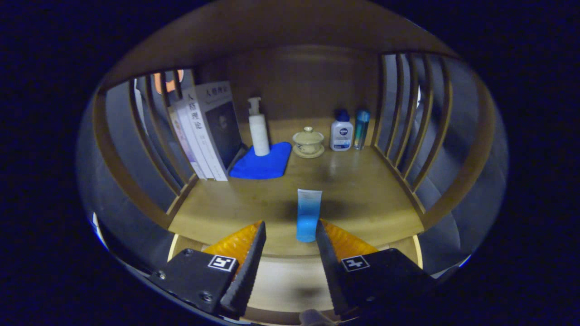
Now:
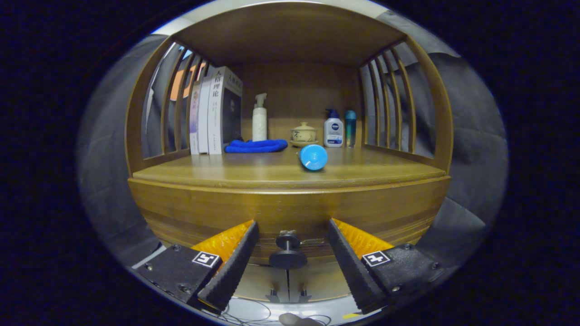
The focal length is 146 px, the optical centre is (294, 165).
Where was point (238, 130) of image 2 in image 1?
[237, 139]
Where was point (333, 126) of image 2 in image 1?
[342, 131]
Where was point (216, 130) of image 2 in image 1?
[215, 161]
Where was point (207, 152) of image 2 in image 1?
[214, 178]
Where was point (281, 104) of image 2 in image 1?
[281, 104]
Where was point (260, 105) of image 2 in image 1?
[255, 110]
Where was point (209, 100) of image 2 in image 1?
[194, 133]
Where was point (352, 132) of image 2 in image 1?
[362, 134]
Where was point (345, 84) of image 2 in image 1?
[360, 74]
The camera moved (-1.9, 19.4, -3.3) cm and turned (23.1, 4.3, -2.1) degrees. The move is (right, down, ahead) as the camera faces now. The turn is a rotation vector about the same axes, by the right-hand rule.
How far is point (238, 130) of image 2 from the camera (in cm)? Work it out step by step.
In image 1: (237, 139)
Lens distortion: too large to triangulate
Depth by eye ≈ 42.5 cm
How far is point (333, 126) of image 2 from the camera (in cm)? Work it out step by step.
In image 1: (342, 131)
Lens distortion: too large to triangulate
Depth by eye ≈ 42.7 cm
